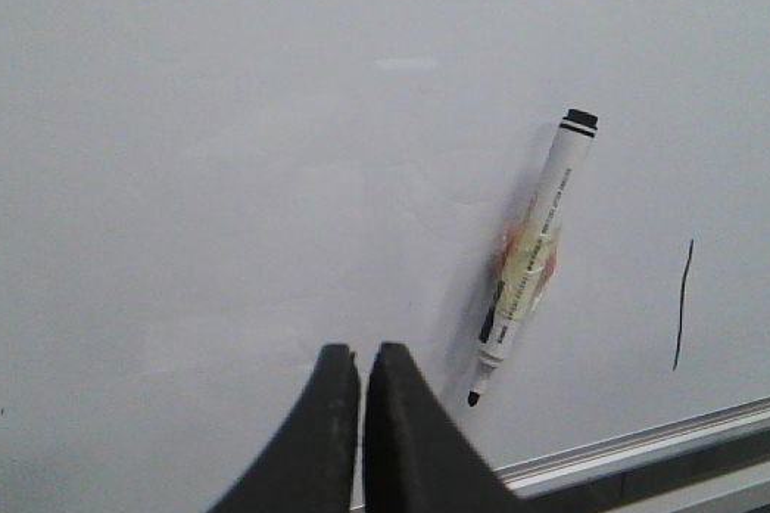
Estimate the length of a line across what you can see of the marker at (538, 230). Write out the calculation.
True size ~ 13.9 cm
Edges: (485, 391), (578, 110)
Apparent size = sqrt((578 - 485)**2 + (391 - 110)**2) = 296 px
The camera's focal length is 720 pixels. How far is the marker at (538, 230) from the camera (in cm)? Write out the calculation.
Distance = focal length * true size / apparent size = 720 * 13.9 / 296 = 33.8 cm
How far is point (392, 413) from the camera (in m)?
0.089
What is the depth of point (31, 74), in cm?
24.8
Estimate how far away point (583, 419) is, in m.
0.376
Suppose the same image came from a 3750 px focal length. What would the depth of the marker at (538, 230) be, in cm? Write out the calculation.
Distance = focal length * true size / apparent size = 3750 * 13.9 / 296 = 176.1 cm
